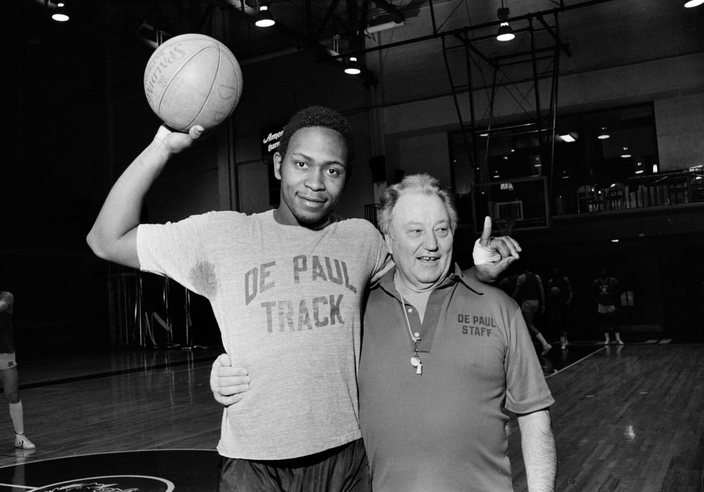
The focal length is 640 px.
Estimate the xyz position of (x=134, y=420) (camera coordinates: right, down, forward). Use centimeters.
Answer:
(-222, 178, 651)

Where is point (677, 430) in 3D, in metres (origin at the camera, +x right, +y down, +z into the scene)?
(2.64, 1.49, 5.16)

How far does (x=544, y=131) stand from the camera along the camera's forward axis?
47.6 feet

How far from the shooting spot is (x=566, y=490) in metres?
3.67

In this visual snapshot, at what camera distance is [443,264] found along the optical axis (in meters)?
1.55

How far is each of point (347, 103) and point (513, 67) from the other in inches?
156

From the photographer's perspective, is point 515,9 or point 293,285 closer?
point 293,285

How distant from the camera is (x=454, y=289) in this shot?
5.22 feet

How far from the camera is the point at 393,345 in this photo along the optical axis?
1.54 m

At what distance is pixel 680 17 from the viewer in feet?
42.2

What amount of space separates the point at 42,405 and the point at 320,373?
24.5ft

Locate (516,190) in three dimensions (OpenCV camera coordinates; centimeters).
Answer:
(294, -99, 1138)

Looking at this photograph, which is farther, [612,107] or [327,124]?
[612,107]

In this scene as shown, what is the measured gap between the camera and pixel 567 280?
12.6 metres

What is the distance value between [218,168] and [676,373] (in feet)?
39.8

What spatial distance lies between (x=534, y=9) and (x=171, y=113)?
43.8 feet

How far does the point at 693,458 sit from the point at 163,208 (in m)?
15.3

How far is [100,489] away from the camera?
3.77m

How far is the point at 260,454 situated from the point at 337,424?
19 cm

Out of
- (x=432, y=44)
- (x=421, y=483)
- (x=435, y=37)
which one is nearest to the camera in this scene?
(x=421, y=483)

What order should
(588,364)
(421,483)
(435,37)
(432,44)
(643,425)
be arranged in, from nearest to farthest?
1. (421,483)
2. (643,425)
3. (588,364)
4. (435,37)
5. (432,44)

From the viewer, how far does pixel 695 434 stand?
16.4 feet

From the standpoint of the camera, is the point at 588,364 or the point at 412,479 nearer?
the point at 412,479
